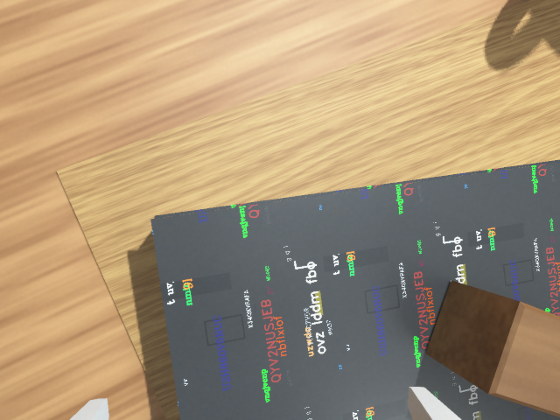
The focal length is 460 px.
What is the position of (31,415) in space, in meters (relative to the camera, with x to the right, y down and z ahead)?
(-0.094, 0.077, 0.173)

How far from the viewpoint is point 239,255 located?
159 mm

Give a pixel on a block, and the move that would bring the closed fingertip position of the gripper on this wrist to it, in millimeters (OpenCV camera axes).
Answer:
(500, 346), offset (73, -7, 23)

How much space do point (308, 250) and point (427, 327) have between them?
56mm

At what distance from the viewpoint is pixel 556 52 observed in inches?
8.53

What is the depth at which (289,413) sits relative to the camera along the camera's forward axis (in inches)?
6.48

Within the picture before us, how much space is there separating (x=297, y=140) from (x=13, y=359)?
138 millimetres

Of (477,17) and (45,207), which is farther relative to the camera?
(477,17)

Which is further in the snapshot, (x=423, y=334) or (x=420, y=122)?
(x=420, y=122)

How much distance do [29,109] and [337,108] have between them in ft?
0.39

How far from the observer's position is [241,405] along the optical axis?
161 mm

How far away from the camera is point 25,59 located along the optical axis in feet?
0.56

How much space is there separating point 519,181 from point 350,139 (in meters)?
0.07

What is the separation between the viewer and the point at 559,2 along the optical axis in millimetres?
216

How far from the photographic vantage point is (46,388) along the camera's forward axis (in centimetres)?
17.4

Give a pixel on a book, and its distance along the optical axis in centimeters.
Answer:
(349, 293), 16.8 centimeters

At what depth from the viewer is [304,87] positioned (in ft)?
0.63

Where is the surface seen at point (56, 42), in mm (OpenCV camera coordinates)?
(-83, -62, 171)
